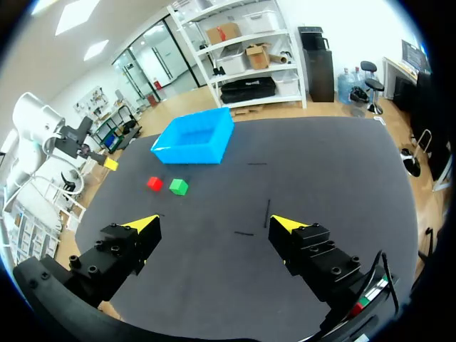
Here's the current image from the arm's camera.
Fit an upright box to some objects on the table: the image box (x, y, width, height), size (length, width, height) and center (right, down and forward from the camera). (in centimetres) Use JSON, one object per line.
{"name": "green cube", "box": [170, 179, 18, 17], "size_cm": [3.6, 3.3, 2.8], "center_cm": [-11.9, 4.5, 36.2]}

